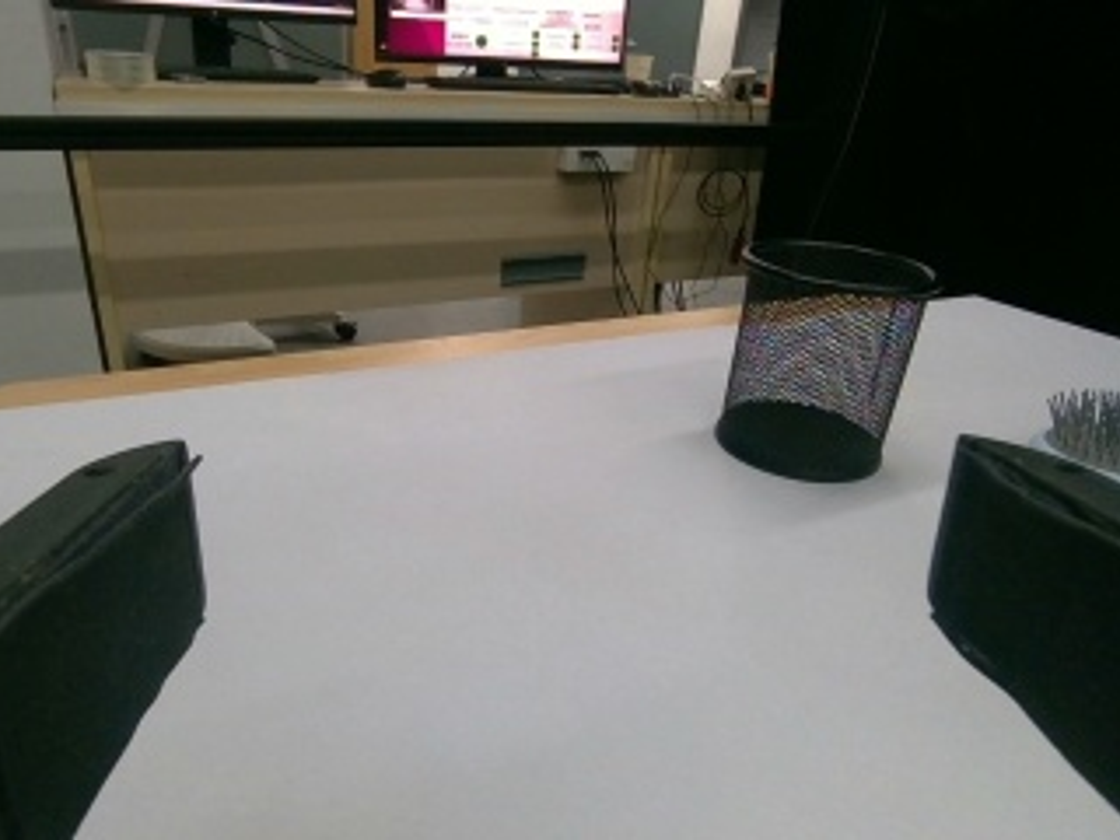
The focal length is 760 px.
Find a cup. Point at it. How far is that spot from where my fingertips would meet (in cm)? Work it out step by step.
Where the fingertips would meet: at (549, 470), depth ~ 11.4 cm
Cup: at (834, 295), depth ~ 32.7 cm
Forward = object depth - fingertip depth = 32.7 - 11.4 = 21.3 cm
Right of the fingertips ~ 14.1 cm
Down from the fingertips ~ -6.1 cm
Distance = sqrt(forward**2 + right**2 + down**2) = sqrt(21.3**2 + 14.1**2 + (-6.1)**2) = 26.3 cm
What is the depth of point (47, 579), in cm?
6.3
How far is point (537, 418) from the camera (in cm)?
42.0
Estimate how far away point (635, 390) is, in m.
0.464
